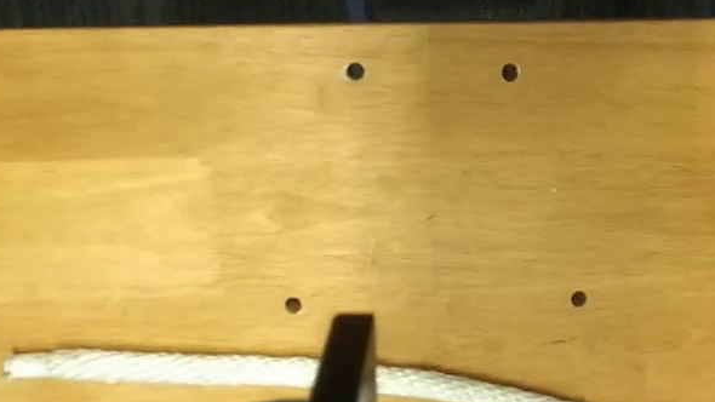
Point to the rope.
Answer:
[509,397]

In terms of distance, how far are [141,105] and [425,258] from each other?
169mm

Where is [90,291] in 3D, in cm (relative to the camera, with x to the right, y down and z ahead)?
(-14.4, 5.0, 50.3)

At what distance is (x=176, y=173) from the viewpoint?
19.14 inches

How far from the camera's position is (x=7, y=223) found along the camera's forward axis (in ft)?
1.633

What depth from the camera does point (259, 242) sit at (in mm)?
491

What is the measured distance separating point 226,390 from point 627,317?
0.757 ft

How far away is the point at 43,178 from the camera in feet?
1.613

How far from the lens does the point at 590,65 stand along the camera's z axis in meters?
0.459

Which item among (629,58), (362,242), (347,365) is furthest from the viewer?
(362,242)

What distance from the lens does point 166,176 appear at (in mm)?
487

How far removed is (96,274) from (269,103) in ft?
0.442

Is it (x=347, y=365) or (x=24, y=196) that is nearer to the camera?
(x=347, y=365)

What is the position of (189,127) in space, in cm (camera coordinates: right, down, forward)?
(-8.6, -3.8, 48.0)

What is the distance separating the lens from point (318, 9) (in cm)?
118.1

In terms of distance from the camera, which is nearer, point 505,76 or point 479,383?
point 505,76

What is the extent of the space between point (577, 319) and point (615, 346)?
0.092 feet

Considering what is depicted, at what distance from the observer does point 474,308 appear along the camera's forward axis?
49.0cm
